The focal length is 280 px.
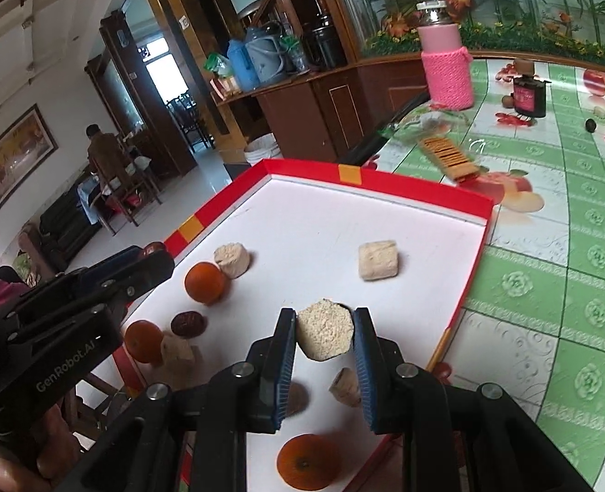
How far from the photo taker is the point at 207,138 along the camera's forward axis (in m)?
3.826

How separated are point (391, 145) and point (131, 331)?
35.4 cm

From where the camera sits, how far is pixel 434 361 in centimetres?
11.7

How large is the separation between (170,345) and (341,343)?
0.426 ft

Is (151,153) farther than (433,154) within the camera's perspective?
Yes

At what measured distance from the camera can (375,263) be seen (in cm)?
17.6

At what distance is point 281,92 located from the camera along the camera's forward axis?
135.0 centimetres

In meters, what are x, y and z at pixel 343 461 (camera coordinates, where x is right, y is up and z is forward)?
(0.019, -0.111, 0.114)

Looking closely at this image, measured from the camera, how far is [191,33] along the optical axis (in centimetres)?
141.8

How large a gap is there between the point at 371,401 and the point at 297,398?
96 mm

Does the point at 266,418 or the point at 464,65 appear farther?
the point at 464,65

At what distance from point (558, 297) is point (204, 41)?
215.4 cm

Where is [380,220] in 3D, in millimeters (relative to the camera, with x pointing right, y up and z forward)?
(65, 22, 229)

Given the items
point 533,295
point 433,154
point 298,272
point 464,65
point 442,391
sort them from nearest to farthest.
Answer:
point 442,391 → point 533,295 → point 298,272 → point 433,154 → point 464,65

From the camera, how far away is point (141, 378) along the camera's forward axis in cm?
18.5

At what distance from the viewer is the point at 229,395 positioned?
0.067 metres

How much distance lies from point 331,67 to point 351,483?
58.64 inches

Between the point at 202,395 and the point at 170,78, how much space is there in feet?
16.185

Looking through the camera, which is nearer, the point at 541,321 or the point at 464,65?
the point at 541,321

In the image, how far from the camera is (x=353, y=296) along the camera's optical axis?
0.609ft

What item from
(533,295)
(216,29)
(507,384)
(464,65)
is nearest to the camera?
(507,384)

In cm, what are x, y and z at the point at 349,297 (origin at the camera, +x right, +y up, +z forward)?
(3.1, -3.4, 18.7)

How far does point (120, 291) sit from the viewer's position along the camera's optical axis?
4.54 inches
